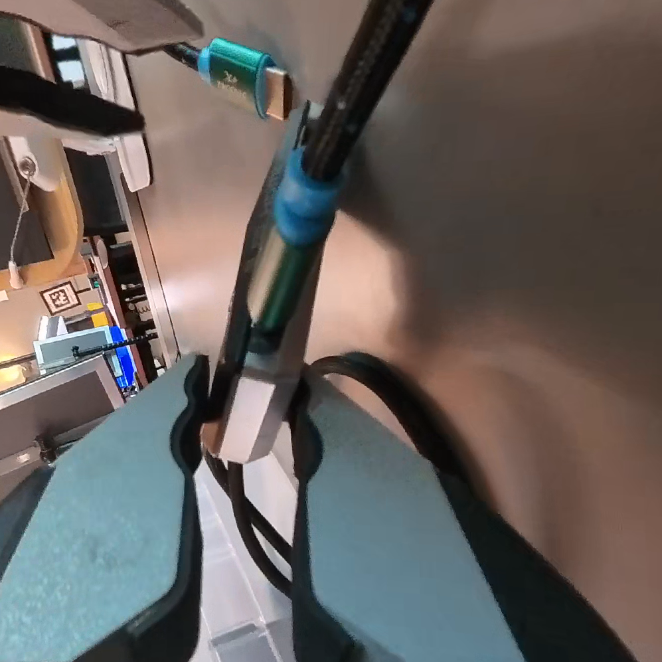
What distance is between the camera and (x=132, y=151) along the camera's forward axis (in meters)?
0.496

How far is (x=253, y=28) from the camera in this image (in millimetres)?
205

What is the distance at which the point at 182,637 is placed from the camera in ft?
0.217

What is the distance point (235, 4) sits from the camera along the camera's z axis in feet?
0.702

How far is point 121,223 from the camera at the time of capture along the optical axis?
1.818 meters

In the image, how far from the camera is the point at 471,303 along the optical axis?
0.444 ft

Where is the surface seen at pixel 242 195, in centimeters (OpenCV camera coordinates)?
(-4.5, -6.2, 26.5)

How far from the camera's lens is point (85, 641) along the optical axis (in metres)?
0.057

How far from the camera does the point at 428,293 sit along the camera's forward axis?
0.490 ft

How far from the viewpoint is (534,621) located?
69 mm
